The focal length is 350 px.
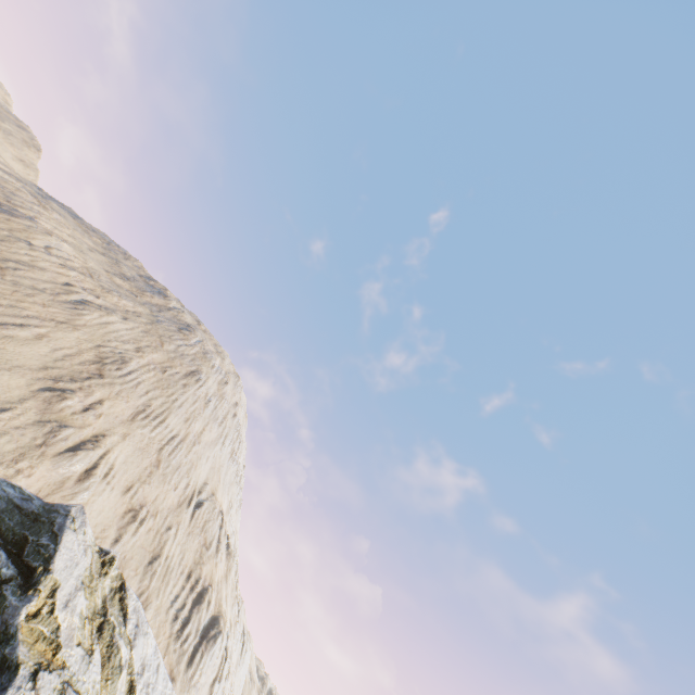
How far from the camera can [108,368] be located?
135 ft

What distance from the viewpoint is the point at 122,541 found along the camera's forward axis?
3216 cm

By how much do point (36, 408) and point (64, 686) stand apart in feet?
84.3

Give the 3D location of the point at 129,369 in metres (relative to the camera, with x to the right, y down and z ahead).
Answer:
(-28.12, 2.87, 44.88)

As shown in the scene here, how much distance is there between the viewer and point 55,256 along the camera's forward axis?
4341cm

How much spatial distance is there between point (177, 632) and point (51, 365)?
28.7 metres

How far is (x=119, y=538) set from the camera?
32.1 meters

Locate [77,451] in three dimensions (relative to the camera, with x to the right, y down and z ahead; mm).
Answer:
(-23430, 9004, 30172)

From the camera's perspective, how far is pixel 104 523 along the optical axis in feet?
103

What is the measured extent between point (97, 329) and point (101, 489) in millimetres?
20316

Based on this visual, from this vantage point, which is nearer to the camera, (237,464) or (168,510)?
(168,510)

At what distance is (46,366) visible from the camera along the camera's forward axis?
1302 inches

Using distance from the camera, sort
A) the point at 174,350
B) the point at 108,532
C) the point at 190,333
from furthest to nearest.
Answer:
the point at 190,333
the point at 174,350
the point at 108,532

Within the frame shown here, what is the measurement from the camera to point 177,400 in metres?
52.2

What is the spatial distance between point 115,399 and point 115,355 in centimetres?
656

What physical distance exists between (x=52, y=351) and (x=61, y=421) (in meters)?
8.49

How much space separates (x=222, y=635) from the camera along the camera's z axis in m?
38.0

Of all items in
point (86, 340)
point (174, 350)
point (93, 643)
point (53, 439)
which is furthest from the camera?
point (174, 350)

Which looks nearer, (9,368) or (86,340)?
(9,368)

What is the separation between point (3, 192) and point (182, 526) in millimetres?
48051

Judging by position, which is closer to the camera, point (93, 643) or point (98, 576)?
point (93, 643)

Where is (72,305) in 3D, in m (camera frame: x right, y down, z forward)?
(-32.31, -4.91, 40.78)

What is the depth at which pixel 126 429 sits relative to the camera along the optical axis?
129ft
